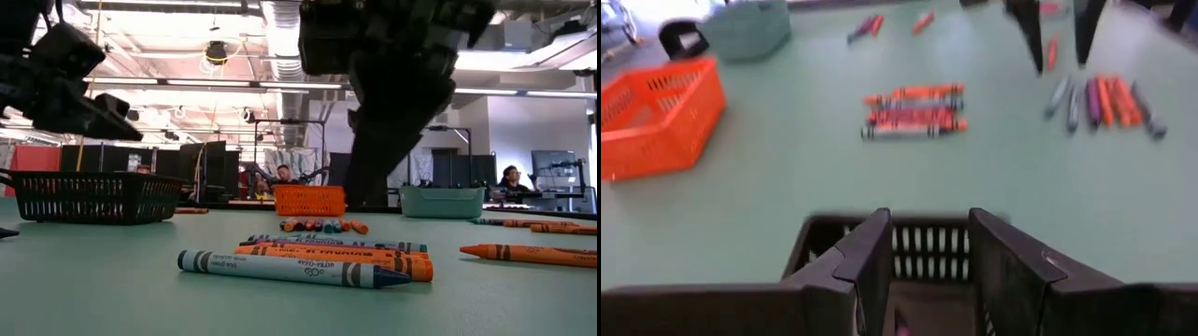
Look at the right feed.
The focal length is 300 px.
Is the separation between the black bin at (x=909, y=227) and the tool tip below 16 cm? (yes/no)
yes
